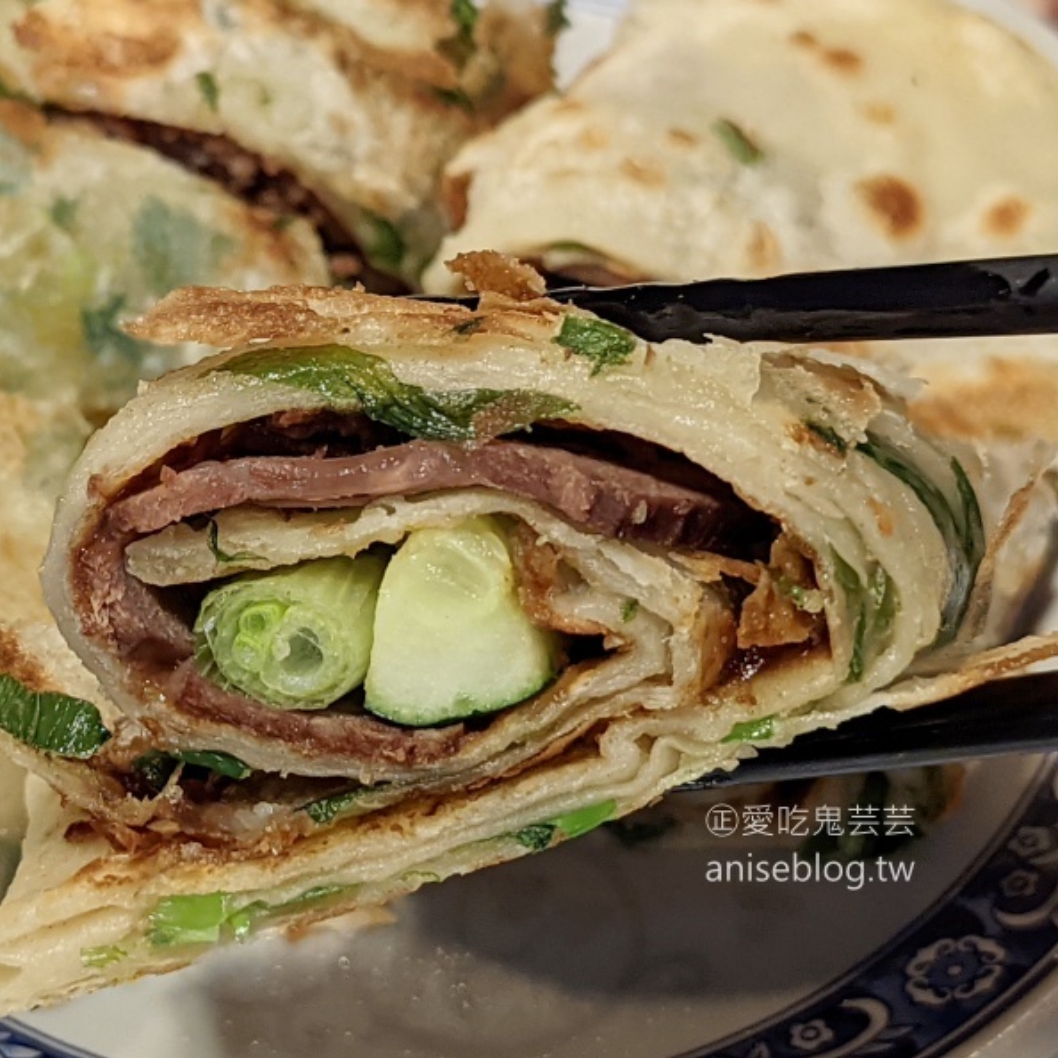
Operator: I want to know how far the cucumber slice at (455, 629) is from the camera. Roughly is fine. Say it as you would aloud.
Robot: Seven inches
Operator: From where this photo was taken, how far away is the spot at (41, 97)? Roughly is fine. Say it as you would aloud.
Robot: Ten inches
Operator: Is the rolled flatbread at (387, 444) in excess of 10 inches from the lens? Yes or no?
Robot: No
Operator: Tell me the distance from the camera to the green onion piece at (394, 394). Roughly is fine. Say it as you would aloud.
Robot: Seven inches
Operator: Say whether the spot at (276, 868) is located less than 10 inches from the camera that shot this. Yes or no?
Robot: Yes
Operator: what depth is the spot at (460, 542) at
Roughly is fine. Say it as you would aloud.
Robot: Seven inches
